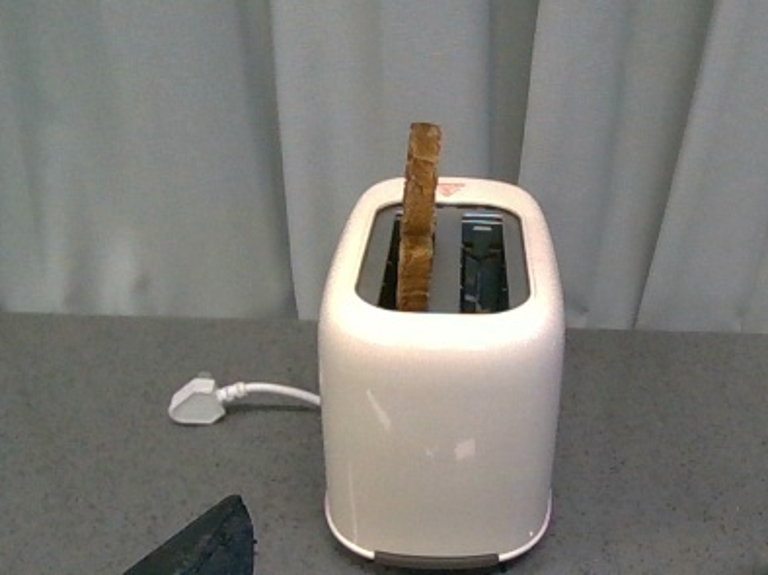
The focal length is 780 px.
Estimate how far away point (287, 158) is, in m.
0.618
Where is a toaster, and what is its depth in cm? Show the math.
Position in the image: (443, 396)
Opposite edges: (320, 373), (560, 373)
Apparent size = 560 - 320 = 240 px
Physical size ≈ 12.1 cm
Distance = focal length * physical size / apparent size = 780 * 12.1 / 240 = 39.3 cm
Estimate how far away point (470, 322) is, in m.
0.376
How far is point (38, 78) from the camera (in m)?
0.593
